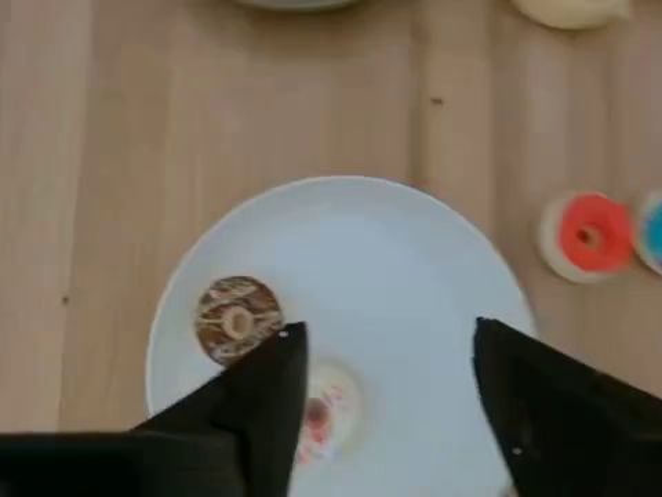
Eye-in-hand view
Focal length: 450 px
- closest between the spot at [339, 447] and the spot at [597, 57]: The spot at [339, 447]
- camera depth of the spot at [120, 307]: 243 millimeters
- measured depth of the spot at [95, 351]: 240 millimeters
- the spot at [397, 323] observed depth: 238 millimeters
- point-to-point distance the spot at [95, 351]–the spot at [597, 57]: 333 millimeters
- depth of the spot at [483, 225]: 250 millimeters
